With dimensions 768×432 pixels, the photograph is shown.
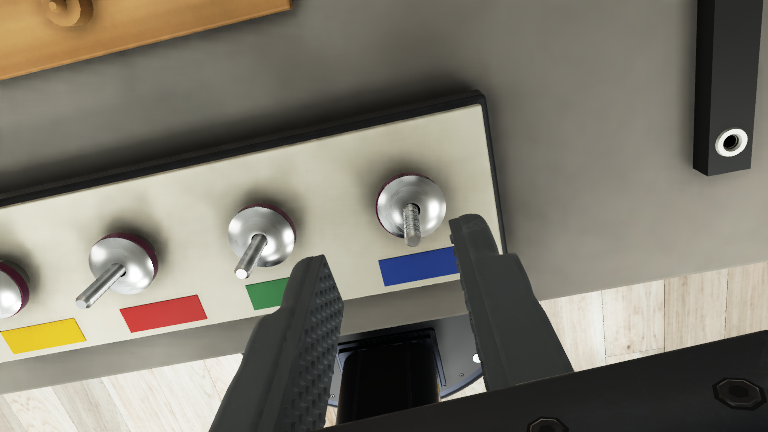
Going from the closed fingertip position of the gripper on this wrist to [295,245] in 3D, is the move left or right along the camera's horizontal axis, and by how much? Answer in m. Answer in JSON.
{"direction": "left", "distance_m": 0.043}

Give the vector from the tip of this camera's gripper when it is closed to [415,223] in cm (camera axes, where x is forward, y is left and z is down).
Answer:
(2.8, -0.8, -1.2)

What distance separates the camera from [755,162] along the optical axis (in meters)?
0.229

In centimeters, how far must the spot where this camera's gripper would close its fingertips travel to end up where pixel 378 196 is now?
5.2

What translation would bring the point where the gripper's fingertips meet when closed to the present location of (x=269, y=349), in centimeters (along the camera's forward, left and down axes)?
(-4.3, 2.9, 1.5)

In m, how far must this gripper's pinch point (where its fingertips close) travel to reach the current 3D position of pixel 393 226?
0.050

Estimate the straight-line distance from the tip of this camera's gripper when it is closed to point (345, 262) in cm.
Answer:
7.6

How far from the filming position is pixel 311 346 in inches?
4.74

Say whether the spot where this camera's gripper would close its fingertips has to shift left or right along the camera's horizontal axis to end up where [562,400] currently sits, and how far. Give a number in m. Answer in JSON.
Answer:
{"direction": "right", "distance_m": 0.018}

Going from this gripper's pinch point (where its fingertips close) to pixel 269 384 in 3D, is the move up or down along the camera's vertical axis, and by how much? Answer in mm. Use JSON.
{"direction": "down", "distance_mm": 19}

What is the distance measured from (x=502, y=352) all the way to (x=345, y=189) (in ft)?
0.445

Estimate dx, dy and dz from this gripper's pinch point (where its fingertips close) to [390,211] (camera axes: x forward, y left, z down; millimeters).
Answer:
(46, 1, -17)

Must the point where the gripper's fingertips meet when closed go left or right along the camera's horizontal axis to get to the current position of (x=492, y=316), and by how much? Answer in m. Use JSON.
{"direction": "right", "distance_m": 0.018}

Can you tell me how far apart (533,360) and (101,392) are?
1502 millimetres

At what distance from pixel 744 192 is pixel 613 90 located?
0.276ft

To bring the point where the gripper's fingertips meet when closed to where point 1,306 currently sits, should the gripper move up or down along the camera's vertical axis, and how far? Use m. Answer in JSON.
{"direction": "down", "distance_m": 0.026}

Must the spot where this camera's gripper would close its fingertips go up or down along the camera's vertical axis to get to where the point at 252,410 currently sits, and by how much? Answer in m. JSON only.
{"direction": "down", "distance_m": 0.022}

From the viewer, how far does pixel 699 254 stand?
0.248 metres

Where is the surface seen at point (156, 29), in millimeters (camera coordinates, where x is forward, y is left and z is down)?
(203, 93, -76)

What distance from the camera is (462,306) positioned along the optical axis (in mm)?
262
